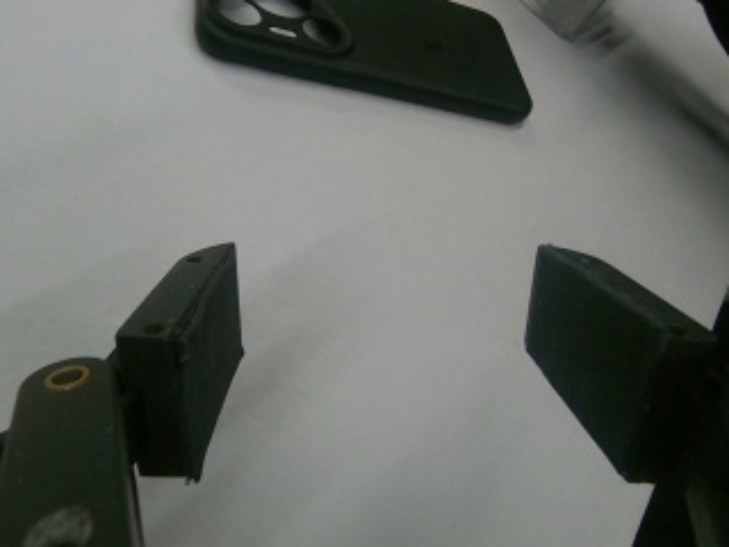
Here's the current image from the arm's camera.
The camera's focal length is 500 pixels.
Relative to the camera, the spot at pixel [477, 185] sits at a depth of 0.222 m.
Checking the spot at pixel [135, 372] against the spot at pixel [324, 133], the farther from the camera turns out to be the spot at pixel [324, 133].
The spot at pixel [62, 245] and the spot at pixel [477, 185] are 0.164 m apart.
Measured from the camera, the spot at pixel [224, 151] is 0.175 m away.
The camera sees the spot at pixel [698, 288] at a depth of 0.255 m.
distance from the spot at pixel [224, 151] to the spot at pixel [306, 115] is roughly 0.042 m
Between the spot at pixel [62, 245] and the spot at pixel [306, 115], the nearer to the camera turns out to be the spot at pixel [62, 245].
